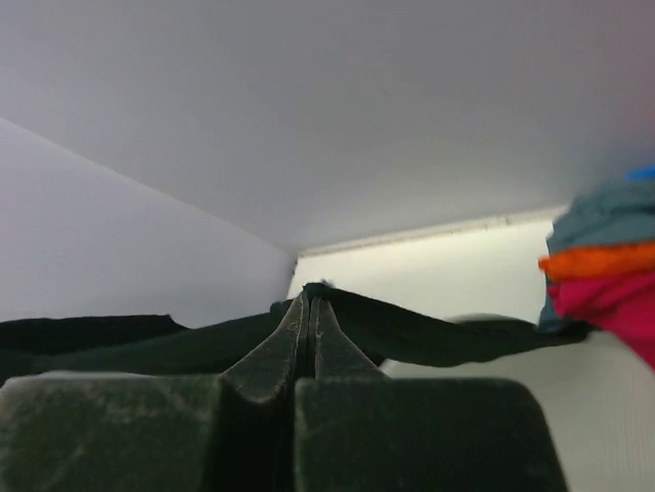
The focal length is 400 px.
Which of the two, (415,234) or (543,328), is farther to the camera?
(415,234)

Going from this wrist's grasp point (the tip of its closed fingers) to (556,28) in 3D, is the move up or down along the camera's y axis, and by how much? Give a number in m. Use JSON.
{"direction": "up", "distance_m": 0.221}

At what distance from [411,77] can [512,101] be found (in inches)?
4.66

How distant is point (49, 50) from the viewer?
1.823 feet

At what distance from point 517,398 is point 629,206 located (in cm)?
50.7

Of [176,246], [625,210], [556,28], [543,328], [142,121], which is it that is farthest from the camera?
[176,246]

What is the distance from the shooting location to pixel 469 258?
700 millimetres

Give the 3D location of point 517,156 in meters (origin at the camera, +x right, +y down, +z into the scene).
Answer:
(0.254, -0.125, 0.542)

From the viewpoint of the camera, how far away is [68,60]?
570 mm

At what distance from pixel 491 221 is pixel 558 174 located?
156mm

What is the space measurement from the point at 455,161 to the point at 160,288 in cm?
71.7

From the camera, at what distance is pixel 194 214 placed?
1017 millimetres

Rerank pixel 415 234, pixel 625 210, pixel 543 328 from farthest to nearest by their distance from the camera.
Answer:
pixel 415 234 > pixel 543 328 > pixel 625 210

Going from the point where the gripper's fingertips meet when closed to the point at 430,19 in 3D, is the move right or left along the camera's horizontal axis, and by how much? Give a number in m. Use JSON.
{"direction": "right", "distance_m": 0.103}

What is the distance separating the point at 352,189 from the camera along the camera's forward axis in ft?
2.418

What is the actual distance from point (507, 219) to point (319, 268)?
48.6 centimetres

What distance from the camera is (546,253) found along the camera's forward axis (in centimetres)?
60.0

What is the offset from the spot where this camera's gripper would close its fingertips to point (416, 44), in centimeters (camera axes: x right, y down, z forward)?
(9.6, -23.2, 26.8)

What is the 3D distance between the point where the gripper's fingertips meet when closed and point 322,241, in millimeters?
880

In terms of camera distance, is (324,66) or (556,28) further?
(324,66)

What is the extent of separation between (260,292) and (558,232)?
0.788 m

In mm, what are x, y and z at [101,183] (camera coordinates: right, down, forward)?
(-508, -142, 886)

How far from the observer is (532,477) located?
0.029 meters

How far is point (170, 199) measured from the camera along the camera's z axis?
0.980 m

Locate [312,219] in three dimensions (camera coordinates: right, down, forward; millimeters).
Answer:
(-40, -64, 915)

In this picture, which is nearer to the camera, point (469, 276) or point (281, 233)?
point (469, 276)

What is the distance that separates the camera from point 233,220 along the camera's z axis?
41.30 inches
